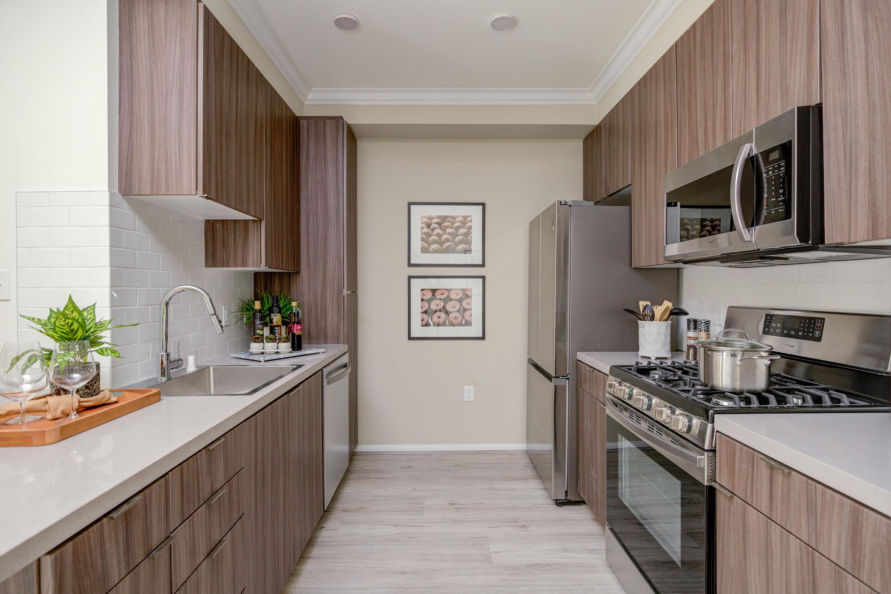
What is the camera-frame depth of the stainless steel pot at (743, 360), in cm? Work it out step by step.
Opposite edges: (697, 356), (778, 356)
Real span across the line of sight ≈ 25.4 cm
Apparent span = 778 - 697 = 81 px
Focal length ≈ 430 px
Distance = focal length · real span / apparent span = 430 · 25.4 / 81 = 134.8 cm
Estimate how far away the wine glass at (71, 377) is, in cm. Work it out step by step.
Opposite edges: (69, 341), (76, 417)
Real span across the line of sight ≈ 19.7 cm
Apparent span = √((76 - 69)² + (417 - 341)²) = 76 px
Distance = focal length · real span / apparent span = 430 · 19.7 / 76 = 111.5 cm
